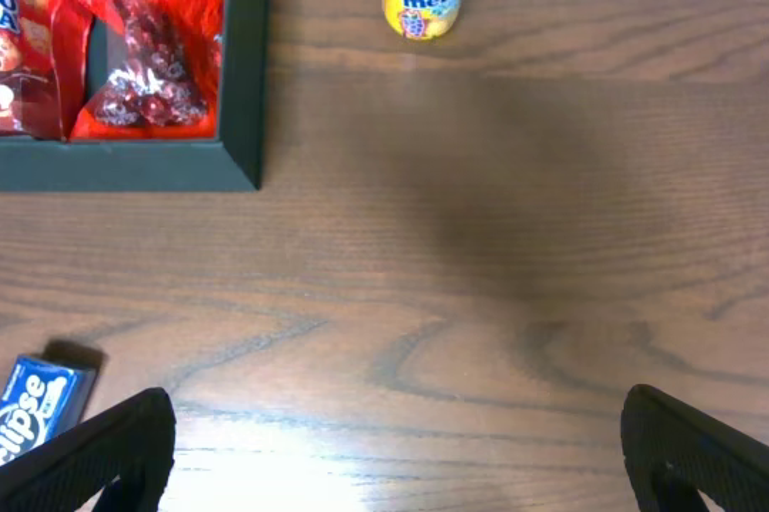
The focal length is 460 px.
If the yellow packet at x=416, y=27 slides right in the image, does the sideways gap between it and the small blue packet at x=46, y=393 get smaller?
no
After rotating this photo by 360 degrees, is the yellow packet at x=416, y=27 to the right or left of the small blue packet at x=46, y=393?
right
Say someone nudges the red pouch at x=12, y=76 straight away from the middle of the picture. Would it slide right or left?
left
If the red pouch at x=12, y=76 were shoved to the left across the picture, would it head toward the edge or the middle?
the edge
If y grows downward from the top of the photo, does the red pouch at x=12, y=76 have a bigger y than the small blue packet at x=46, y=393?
no
